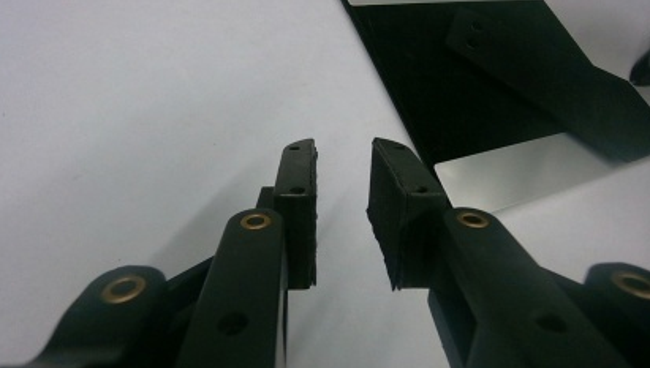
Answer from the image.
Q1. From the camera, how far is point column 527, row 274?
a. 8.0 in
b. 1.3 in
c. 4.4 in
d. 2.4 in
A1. d

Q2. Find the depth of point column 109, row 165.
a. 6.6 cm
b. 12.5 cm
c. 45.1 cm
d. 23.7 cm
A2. b

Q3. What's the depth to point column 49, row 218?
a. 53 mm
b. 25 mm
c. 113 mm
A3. c

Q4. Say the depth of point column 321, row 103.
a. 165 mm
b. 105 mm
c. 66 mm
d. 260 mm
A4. a

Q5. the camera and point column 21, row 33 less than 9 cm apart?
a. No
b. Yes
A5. a

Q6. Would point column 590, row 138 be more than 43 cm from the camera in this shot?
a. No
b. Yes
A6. a

